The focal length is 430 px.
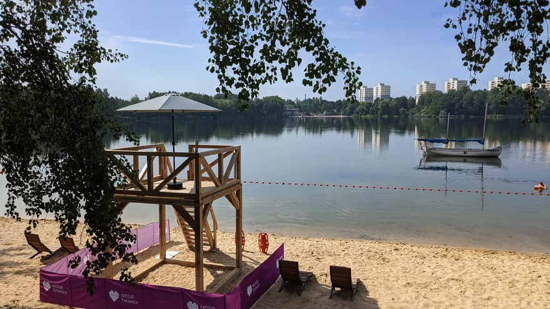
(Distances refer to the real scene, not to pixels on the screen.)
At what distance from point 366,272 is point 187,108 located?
6770 mm

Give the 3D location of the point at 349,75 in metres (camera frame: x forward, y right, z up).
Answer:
(6.39, 1.11, 1.18)

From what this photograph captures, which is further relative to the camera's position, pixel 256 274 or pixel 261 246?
pixel 261 246

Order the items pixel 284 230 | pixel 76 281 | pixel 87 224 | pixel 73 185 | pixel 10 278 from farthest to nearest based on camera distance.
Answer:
pixel 284 230 > pixel 10 278 > pixel 76 281 > pixel 87 224 > pixel 73 185

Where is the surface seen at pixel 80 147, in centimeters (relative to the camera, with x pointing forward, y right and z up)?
(577, -261, 9)

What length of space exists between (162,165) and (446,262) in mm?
9029

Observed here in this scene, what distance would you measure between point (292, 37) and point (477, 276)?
9.19 m

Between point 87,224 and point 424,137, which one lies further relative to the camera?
point 424,137

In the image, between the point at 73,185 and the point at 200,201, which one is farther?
the point at 200,201

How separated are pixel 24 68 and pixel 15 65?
326 mm

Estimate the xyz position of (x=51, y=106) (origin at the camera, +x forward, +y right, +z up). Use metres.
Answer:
(5.87, -3.06, 0.66)

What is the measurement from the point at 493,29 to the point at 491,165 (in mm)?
42690

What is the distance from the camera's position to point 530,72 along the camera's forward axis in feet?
17.2

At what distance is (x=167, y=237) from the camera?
50.7ft

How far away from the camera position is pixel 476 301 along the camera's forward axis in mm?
10109

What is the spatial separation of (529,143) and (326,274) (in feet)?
201

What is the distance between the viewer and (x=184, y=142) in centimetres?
6794

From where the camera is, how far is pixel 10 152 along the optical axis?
5934mm

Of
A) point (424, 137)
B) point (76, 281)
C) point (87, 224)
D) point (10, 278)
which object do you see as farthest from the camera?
point (424, 137)

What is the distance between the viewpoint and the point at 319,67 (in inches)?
243

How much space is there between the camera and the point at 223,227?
773 inches

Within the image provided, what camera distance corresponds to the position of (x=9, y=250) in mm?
14227

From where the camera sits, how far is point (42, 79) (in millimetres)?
5770
